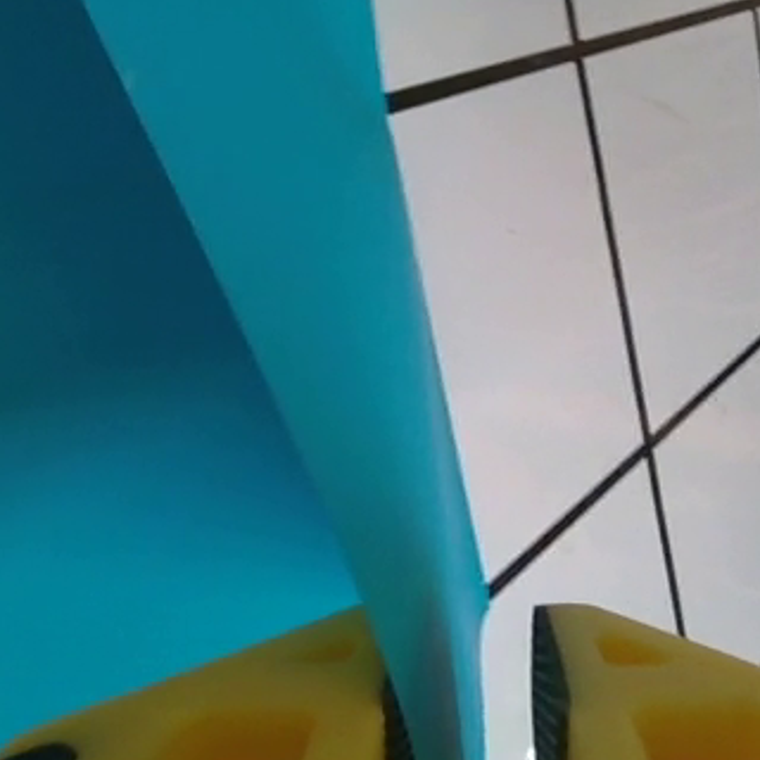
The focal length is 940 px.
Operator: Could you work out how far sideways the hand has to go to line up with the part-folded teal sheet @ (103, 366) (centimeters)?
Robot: Left: 5.2 cm
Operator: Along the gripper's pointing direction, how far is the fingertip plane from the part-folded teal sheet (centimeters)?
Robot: ~4.3 cm
